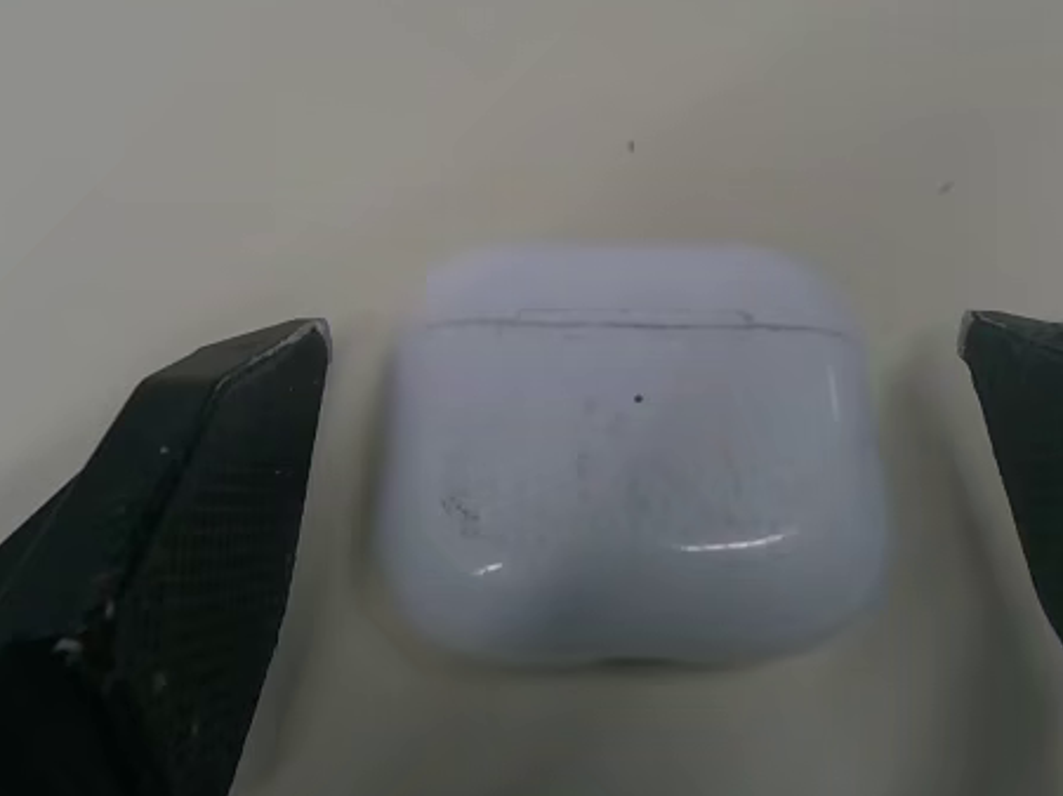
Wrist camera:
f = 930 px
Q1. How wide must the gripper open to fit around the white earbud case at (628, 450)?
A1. Somewhere near 0.048 m.

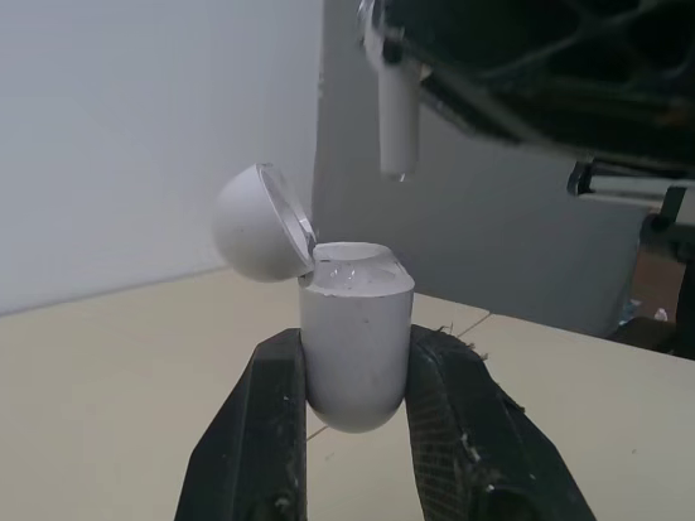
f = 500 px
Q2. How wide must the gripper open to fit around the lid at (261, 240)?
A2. Somewhere near 0.016 m.

